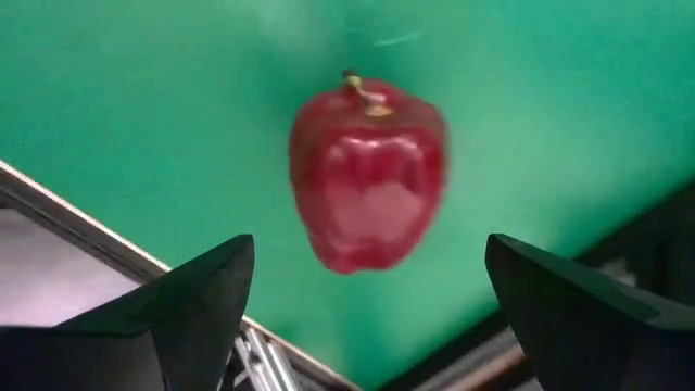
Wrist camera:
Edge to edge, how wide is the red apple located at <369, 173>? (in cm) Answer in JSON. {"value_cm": 6.4}
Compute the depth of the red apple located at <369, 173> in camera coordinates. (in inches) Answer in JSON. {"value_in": 5.2}
